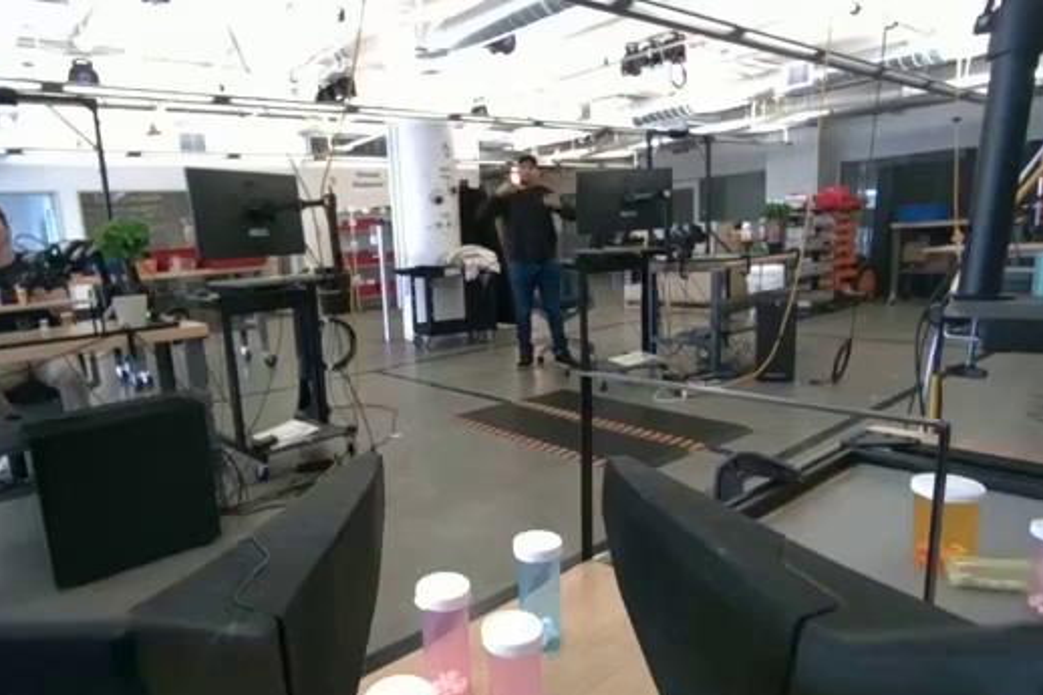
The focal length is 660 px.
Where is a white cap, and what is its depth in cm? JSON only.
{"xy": [441, 593], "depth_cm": 31.6}
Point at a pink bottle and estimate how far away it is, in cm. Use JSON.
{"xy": [514, 627], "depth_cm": 28.6}
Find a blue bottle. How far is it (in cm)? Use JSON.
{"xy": [536, 544], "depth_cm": 35.2}
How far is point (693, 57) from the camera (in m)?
4.37
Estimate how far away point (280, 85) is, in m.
4.41
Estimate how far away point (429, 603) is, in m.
0.31
